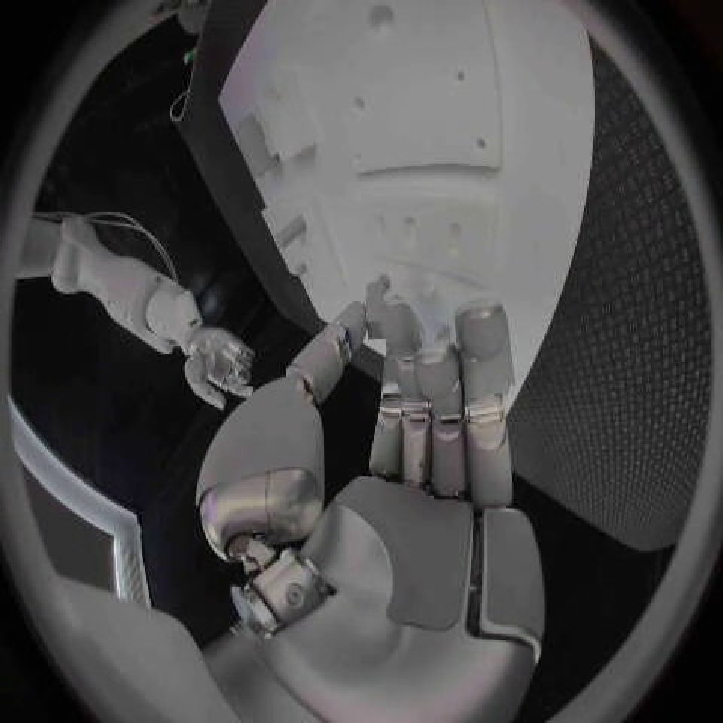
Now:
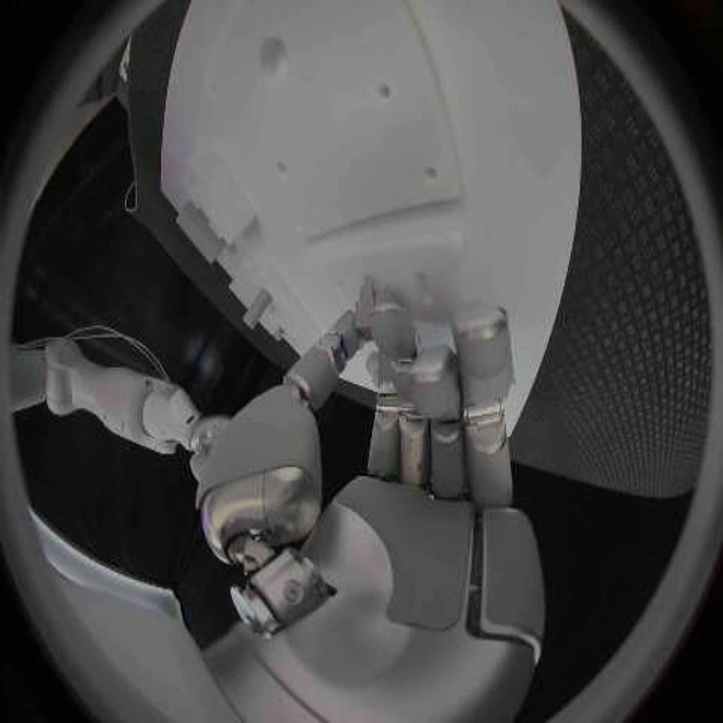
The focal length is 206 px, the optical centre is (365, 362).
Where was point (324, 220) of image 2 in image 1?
[382, 159]
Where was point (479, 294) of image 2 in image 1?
[500, 260]
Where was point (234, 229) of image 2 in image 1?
[291, 149]
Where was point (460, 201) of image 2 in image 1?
[498, 174]
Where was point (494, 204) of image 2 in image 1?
[524, 184]
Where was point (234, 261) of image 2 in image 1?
[275, 186]
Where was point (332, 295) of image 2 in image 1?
[366, 235]
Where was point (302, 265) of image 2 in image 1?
[345, 200]
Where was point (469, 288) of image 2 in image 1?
[492, 250]
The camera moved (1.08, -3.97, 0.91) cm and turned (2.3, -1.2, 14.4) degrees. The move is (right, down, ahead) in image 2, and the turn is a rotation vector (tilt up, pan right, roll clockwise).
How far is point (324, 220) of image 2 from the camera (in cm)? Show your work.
Match in image 1: (382, 159)
Lens distortion: too large to triangulate
Estimated depth ~ 11.0 cm
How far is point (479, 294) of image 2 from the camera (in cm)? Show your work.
Match in image 1: (500, 260)
Lens distortion: too large to triangulate
Estimated depth ~ 10.5 cm
